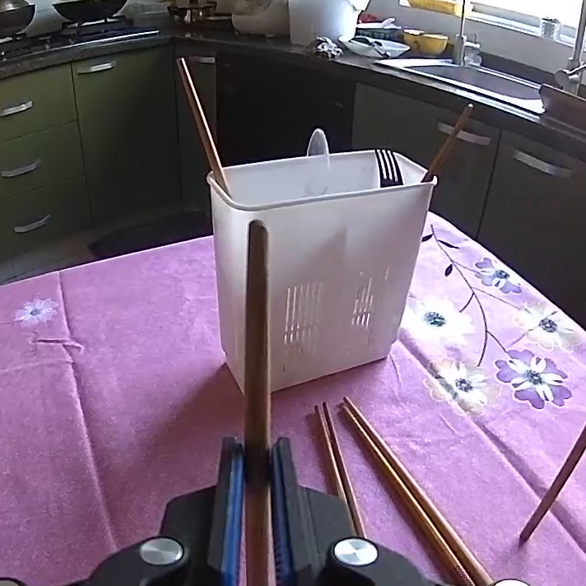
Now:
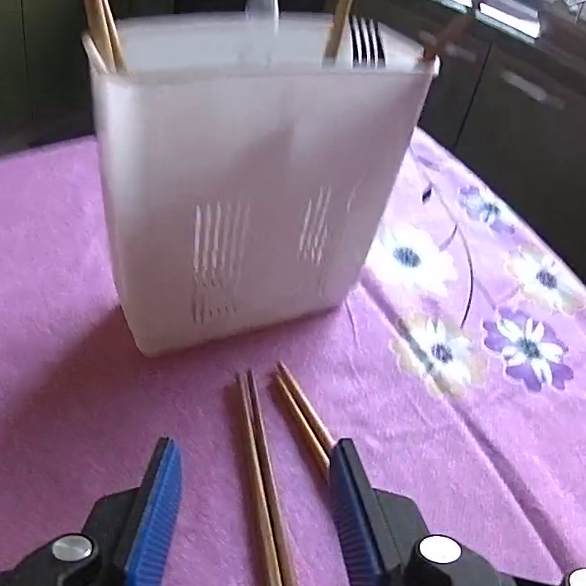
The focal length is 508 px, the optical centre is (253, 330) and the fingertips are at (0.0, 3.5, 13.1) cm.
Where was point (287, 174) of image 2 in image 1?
[344, 265]
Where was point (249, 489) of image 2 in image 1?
[331, 481]
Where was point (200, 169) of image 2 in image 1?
[286, 265]
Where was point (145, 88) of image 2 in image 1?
[249, 212]
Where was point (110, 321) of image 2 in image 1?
[219, 375]
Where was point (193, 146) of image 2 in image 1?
[281, 250]
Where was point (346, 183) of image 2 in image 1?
[381, 269]
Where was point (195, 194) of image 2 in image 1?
[284, 283]
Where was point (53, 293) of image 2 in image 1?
[172, 357]
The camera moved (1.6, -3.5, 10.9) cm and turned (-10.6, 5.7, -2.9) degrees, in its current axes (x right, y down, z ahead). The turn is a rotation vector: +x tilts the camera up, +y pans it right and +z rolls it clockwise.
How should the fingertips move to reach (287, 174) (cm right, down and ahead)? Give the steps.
In image 1: (344, 265)
Lens distortion: too large to triangulate
Depth ≈ 20.5 cm
Right of the camera ≈ 1.4 cm
Down from the camera ≈ -6.5 cm
Offset = (right, down, depth) − fingertips = (1.4, -6.5, 20.5) − (0.0, 3.5, 13.1) = (1.4, -10.0, 7.4) cm
Would the fingertips close on that exact spot? no
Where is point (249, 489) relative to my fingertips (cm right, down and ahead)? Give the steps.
In image 1: (331, 481)
Lens distortion: small
Corrected for the turn = (331, 481) rotated by (10.6, -5.7, 2.9) degrees = (273, 384)
Disparity in y = 384 − 489 = -105 px
Pixels from centre = 384 − 330 = 54 px
Depth = (focal length × move down − pixels from centre × move ahead) / disparity = (508 × (-3.5) − 54 × 10.9) / (-105) = (-1778 − 588.6) / (-105) = -2366.6 / (-105) = 22.5 cm
Right of the camera ≈ -0.2 cm
Down from the camera ≈ 7.3 cm
Offset = (right, down, depth) − fingertips = (-0.2, 7.3, 22.5) − (0.0, 3.5, 13.1) = (-0.2, 3.8, 9.4) cm
Would the fingertips close on that exact spot? no
